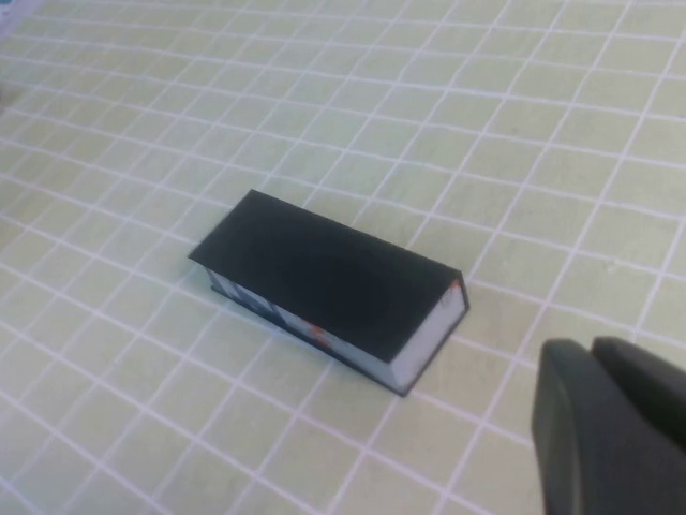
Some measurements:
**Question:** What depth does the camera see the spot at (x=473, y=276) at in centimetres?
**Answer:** Around 41.5 centimeters.

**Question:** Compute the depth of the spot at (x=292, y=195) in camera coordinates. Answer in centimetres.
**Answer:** Around 52.4 centimeters.

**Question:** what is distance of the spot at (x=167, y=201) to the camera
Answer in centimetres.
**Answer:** Around 57.1 centimeters.

